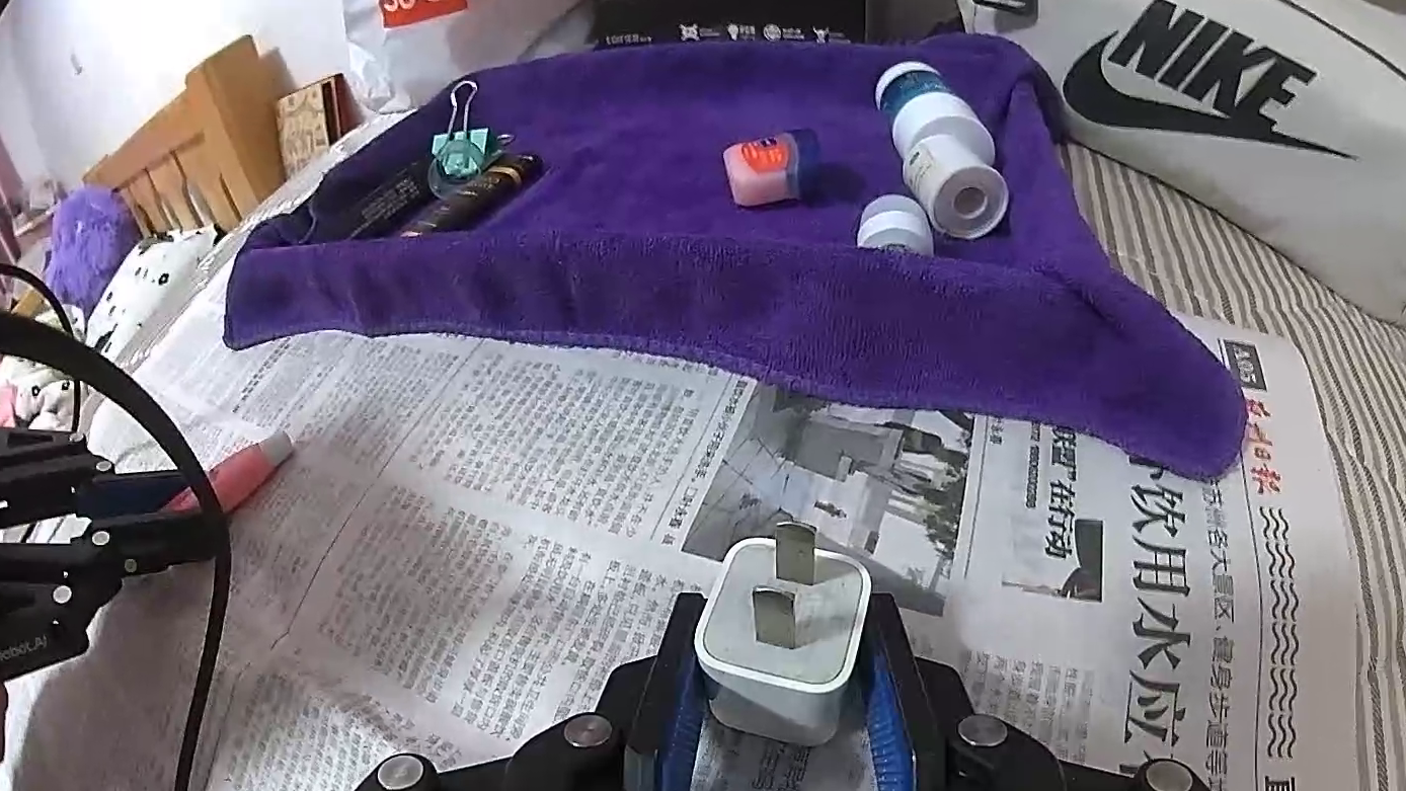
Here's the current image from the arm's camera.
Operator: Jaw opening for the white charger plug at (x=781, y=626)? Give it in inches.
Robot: 1.0
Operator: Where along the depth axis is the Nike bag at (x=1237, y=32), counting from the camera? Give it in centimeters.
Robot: 16.7
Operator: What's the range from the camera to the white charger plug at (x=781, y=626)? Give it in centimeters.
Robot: 9.8
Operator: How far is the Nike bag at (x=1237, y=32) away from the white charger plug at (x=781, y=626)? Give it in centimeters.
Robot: 29.4
